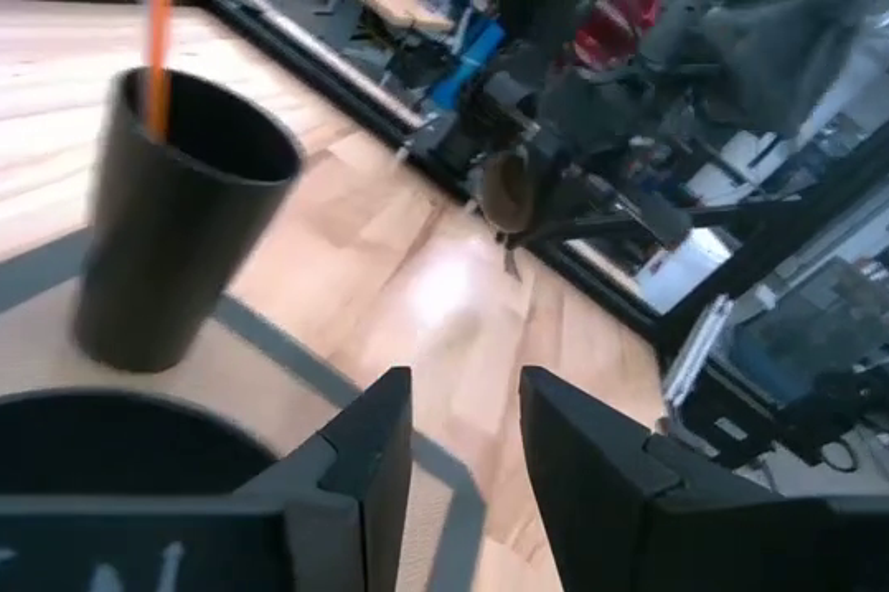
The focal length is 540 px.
Question: Quick one: depth of the cup seen at column 192, row 190, in mm? Roughly is fine. Number only.
Answer: 193

Question: What is the distance between the orange stick seen at column 155, row 116 and the cup seen at column 192, row 190, measured point to point, in mm? Roughly is fine. Number only.
Answer: 53

Question: How long is the cup seen at column 192, row 190 please, in mm? Roughly is fine. Number only.
Answer: 140

Question: So how far away from us is the orange stick in this picture, in mm? Roughly is fine. Number only.
Answer: 220

